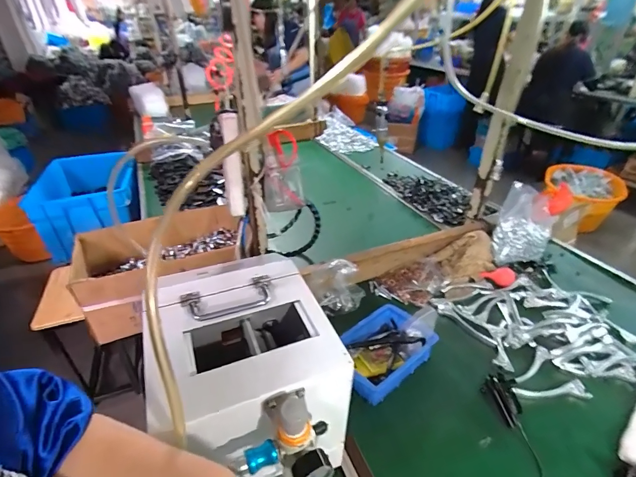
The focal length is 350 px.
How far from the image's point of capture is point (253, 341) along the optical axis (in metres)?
0.48

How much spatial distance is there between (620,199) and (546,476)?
2.29m

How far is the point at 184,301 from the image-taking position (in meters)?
0.50

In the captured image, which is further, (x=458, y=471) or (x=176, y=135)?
(x=176, y=135)

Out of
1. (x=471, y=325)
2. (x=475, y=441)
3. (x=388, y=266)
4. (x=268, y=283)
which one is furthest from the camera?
(x=388, y=266)

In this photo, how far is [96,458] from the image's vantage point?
30.1cm

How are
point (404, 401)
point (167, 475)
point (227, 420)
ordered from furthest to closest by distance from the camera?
1. point (404, 401)
2. point (227, 420)
3. point (167, 475)

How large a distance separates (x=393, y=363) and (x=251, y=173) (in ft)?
1.53

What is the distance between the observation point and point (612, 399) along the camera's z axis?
0.66 meters

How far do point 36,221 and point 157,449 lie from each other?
1.46 m

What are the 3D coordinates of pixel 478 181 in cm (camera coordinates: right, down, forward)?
(46.5, -16.5, 102.6)

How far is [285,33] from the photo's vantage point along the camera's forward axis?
2.11 metres

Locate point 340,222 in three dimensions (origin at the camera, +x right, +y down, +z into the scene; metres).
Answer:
(0.077, -0.057, 1.236)

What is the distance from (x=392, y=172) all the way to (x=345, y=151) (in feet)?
1.14

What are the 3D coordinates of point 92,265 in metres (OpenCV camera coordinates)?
(-0.569, 0.067, 0.893)

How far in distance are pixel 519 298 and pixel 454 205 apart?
1.467 ft

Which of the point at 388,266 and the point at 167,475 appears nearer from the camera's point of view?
the point at 167,475

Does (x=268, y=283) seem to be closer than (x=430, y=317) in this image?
Yes

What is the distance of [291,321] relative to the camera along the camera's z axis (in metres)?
0.53

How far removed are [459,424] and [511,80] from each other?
76.6 centimetres

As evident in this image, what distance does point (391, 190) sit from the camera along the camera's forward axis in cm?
135.1

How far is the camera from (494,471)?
0.56m

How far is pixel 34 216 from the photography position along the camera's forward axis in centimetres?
136.8
